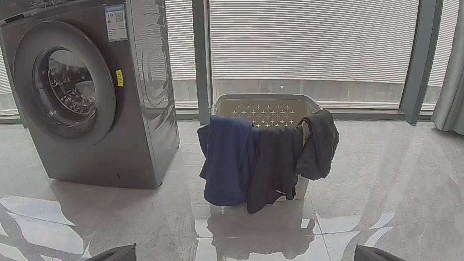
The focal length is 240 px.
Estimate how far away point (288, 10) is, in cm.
132.5
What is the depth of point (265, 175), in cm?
74.2
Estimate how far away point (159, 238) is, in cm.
72.1
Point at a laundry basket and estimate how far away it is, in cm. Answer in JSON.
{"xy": [264, 109], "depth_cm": 95.9}
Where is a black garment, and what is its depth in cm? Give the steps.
Location: (315, 160)
Edge pixels: (313, 179), (323, 109)
Size in pixels = sqrt((323 - 313)**2 + (179 - 109)**2) = 71 px
Physical size ~ 22.2 cm
Depth = focal length * physical size / size in pixels = 240 * 22.2 / 71 = 75.0 cm
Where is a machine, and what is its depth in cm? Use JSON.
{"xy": [85, 43], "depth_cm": 62.7}
